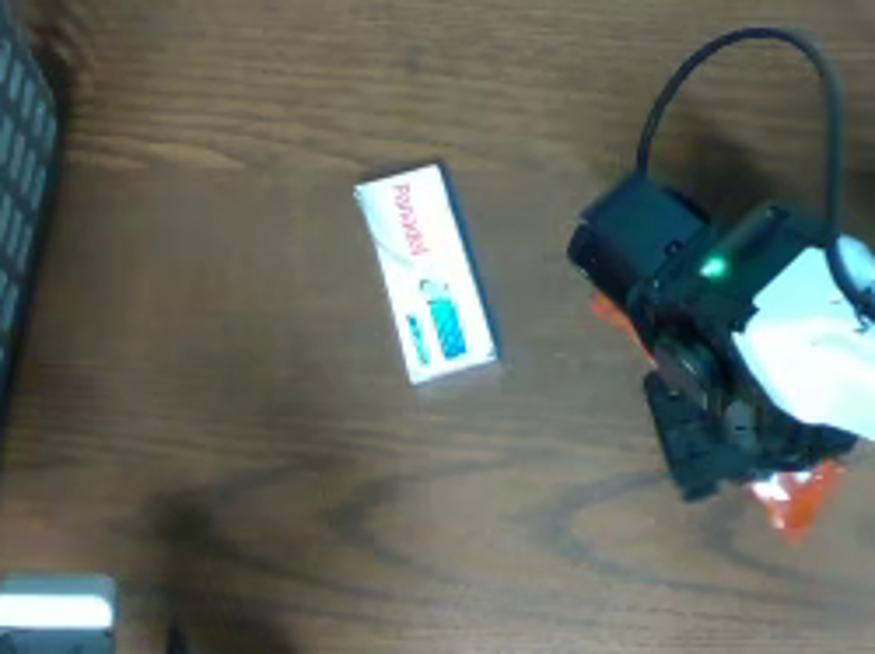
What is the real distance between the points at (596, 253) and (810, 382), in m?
0.170
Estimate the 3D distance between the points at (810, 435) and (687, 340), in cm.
18.2
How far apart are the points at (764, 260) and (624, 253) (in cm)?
9.6
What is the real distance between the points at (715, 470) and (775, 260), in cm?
19.9
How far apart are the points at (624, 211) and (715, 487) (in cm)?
18.1
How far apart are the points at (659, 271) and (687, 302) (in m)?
0.069
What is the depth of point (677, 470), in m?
0.812
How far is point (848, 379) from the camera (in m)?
0.583
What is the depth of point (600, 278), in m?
0.753
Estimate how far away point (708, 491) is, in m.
0.835
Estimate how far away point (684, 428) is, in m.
0.820
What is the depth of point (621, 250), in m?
0.723
